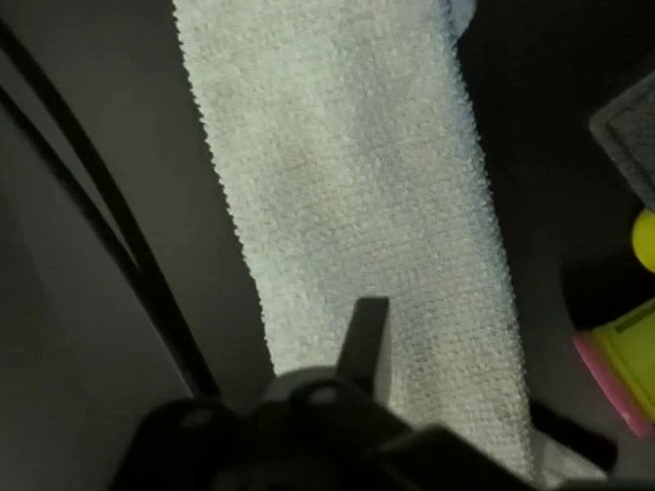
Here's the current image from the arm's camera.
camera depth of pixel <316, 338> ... 12.1 inches
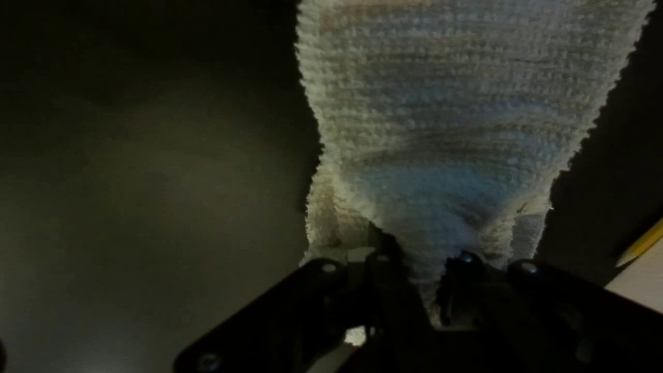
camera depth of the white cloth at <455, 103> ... 5.3 inches
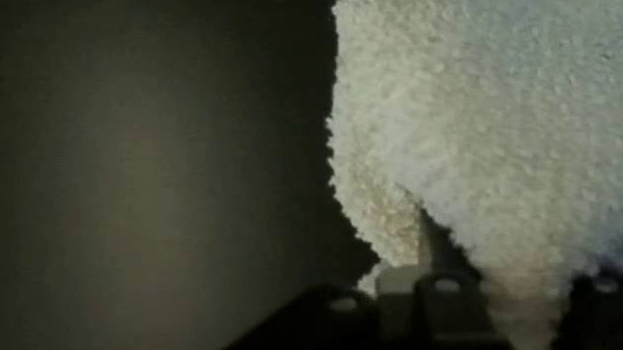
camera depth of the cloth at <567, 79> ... 5.7 inches
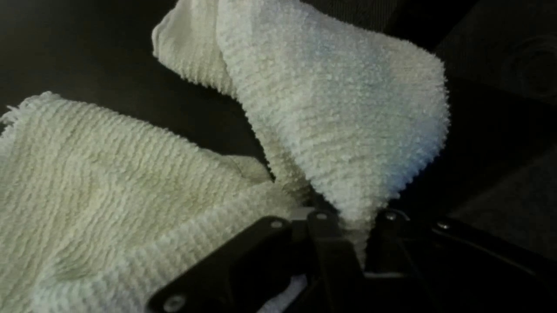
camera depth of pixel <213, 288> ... 3.3 inches
